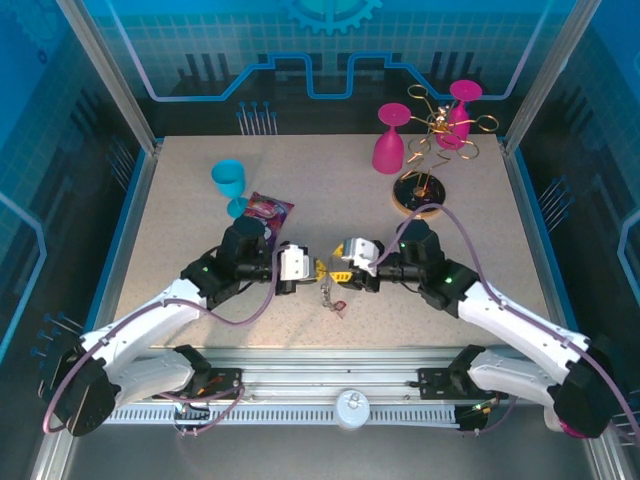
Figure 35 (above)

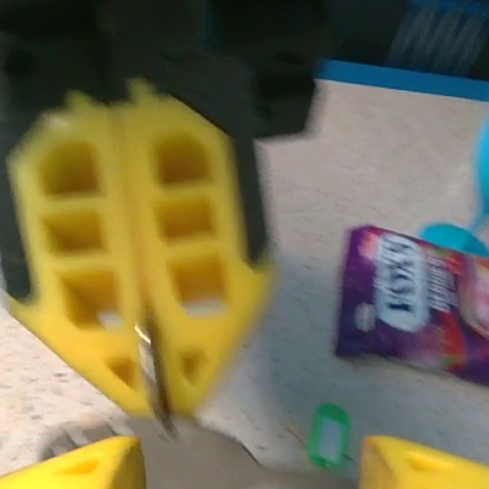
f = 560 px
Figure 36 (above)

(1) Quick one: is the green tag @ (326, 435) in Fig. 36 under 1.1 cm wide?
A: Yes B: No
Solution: B
